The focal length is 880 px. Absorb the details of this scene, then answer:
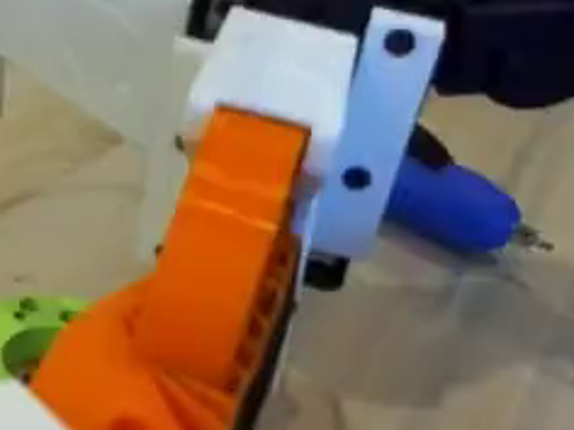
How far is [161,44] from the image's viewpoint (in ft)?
0.859

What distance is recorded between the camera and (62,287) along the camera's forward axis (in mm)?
413

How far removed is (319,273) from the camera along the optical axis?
0.273 meters

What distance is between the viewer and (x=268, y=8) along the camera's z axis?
0.232 metres

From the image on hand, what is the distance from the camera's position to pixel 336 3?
230mm

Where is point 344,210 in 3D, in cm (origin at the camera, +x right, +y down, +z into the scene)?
(1.5, -0.1, 24.7)

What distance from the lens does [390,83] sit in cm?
23.3

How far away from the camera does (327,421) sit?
1.243 feet

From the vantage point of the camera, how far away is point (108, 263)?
1.434ft

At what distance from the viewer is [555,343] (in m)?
0.469
